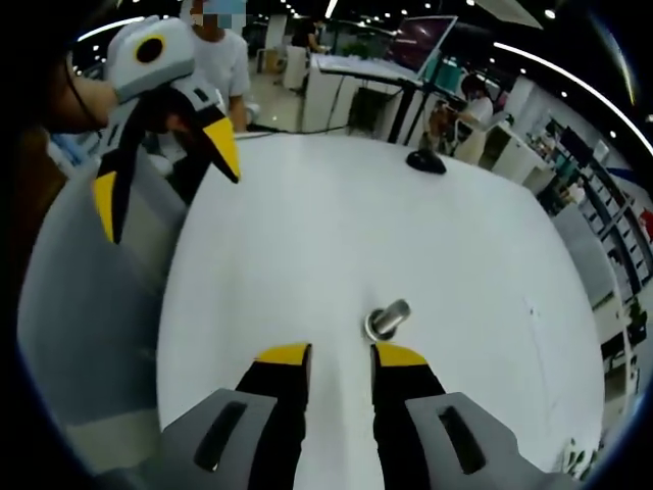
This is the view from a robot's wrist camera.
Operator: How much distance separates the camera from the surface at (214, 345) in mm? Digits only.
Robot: 181
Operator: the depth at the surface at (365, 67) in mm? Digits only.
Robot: 425
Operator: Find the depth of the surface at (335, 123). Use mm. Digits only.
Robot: 1925
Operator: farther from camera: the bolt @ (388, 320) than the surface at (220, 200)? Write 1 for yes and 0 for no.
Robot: 0
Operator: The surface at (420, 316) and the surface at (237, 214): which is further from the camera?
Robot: surface at (237, 214)
